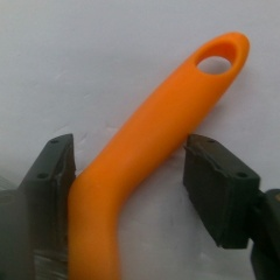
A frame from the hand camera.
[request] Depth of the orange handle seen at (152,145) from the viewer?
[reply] roughly 8.8 cm
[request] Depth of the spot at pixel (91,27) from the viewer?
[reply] roughly 14.8 cm
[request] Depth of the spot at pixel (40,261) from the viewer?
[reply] roughly 7.5 cm
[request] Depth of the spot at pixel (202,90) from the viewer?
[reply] roughly 9.7 cm
